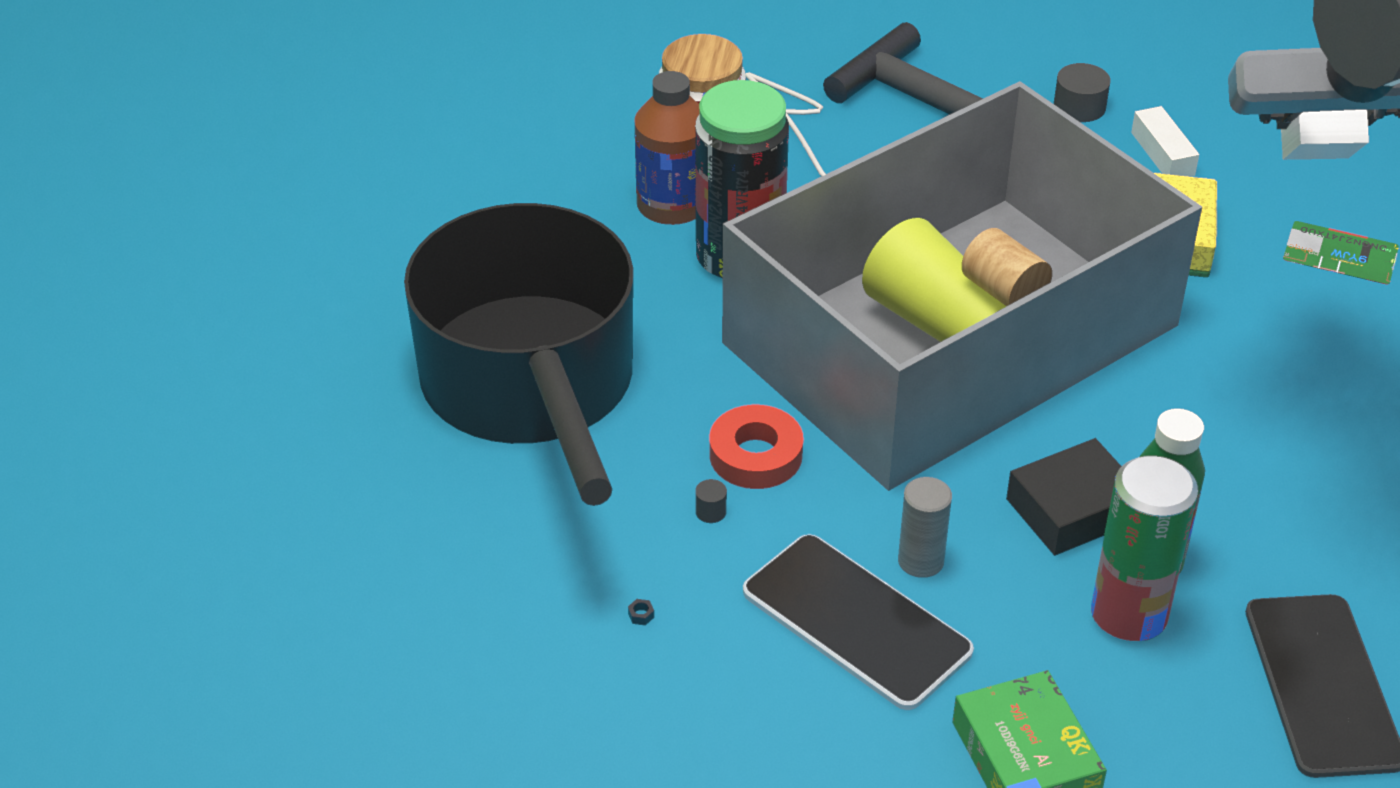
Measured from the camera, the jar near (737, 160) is 5.4 ft away.
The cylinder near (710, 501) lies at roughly 5.1 ft from the camera.
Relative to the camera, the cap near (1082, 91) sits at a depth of 6.2 ft.
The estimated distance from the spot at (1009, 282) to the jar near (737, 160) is 0.8 ft.
